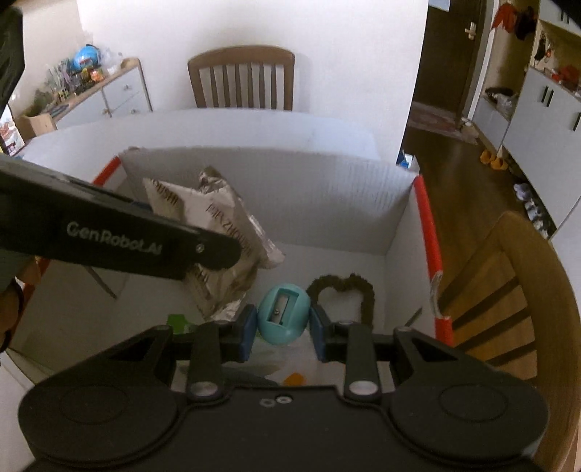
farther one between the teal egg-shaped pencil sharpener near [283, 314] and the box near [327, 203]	the box
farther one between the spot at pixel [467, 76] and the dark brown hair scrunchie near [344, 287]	the spot at pixel [467, 76]
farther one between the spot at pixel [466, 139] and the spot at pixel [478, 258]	the spot at pixel [466, 139]
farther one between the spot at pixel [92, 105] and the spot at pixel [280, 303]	the spot at pixel [92, 105]
